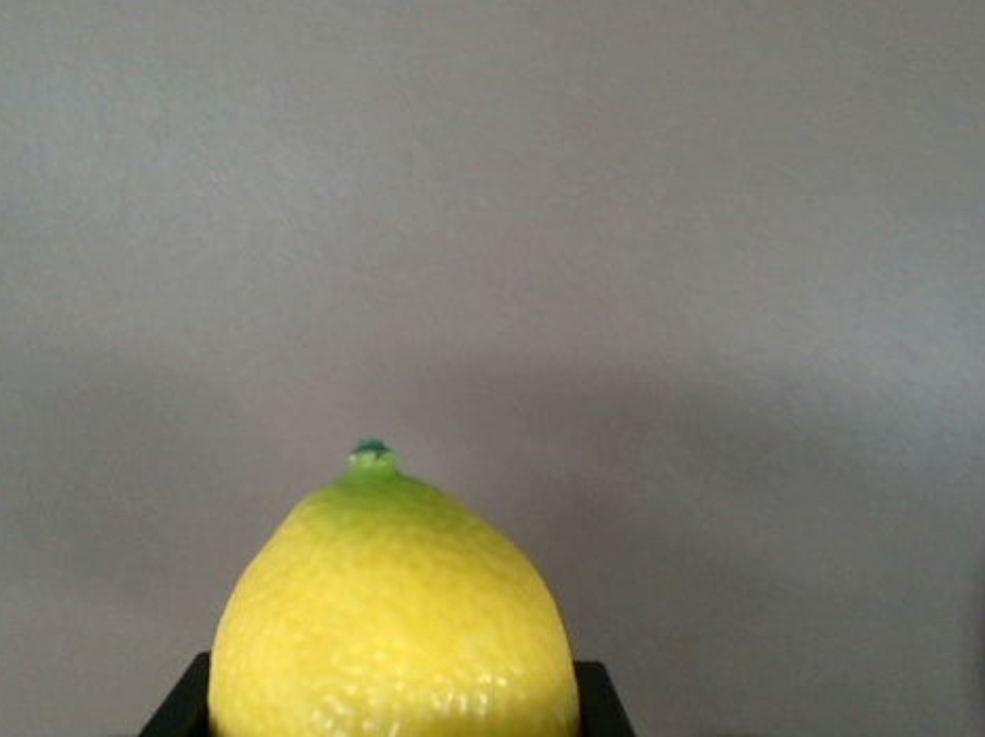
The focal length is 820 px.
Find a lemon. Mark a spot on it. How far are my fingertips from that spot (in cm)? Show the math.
Where the fingertips would meet: pixel (401, 717), depth ≈ 16.4 cm
Lemon: pixel (392, 700), depth ≈ 11.3 cm
Forward = object depth − fingertip depth = 11.3 − 16.4 = -5.1 cm
Right of the fingertips ≈ 0.2 cm
Down from the fingertips ≈ -2.2 cm
Straight-line distance = √(forward² + right² + down²) = √((-5.1)² + 0.2² + (-2.2)²) = 5.6 cm
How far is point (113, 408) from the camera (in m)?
0.286
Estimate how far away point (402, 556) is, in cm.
12.7
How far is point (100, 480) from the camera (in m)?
0.290
